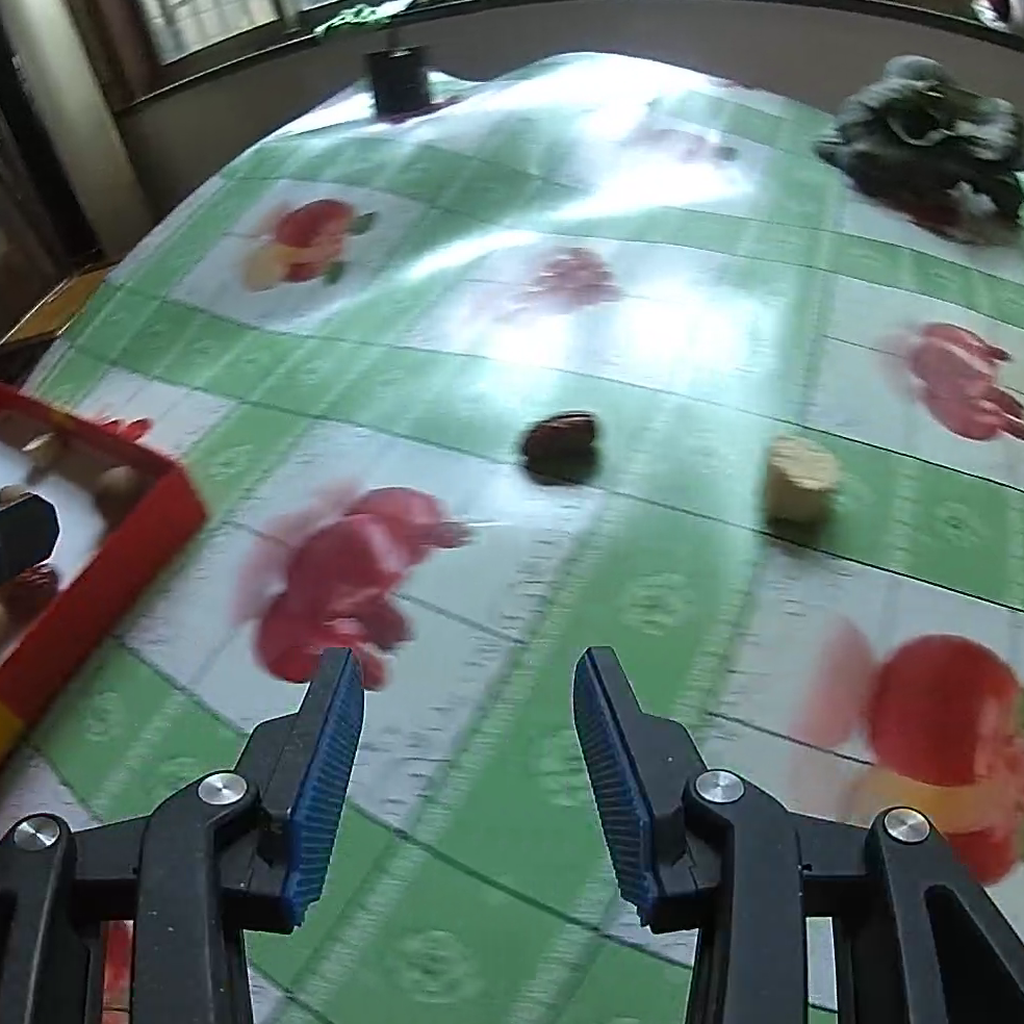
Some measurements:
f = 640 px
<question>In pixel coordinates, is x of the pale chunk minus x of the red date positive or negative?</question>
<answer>positive</answer>
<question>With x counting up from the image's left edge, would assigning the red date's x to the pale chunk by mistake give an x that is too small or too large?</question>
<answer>too small</answer>
